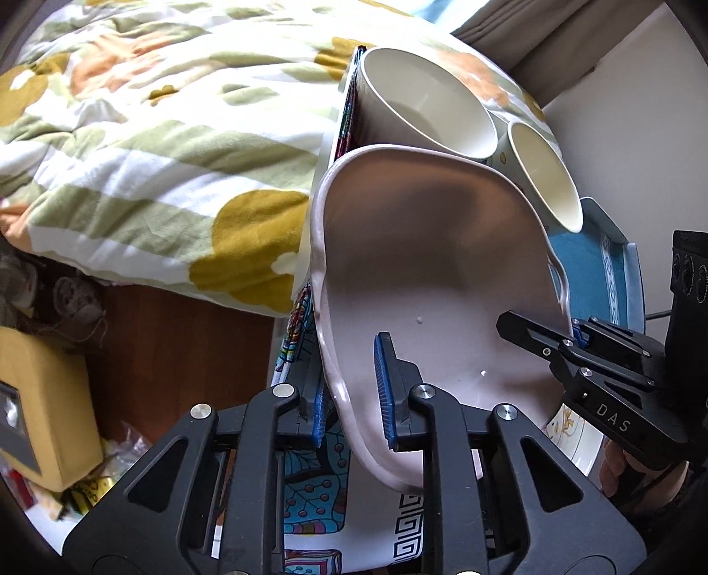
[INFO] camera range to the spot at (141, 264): 30.9 cm
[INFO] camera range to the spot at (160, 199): 29.5 cm
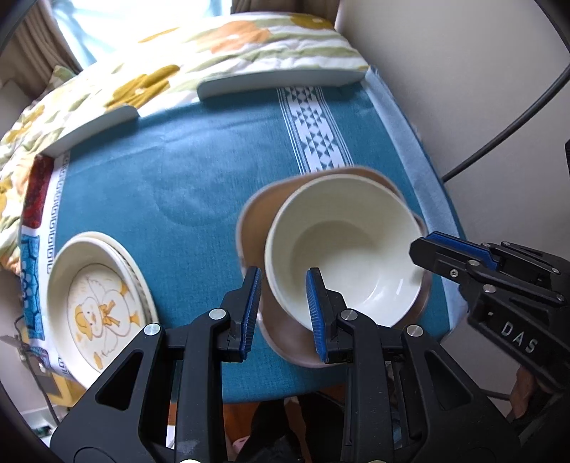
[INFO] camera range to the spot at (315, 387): 17.0 cm
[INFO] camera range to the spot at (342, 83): 29.2 cm
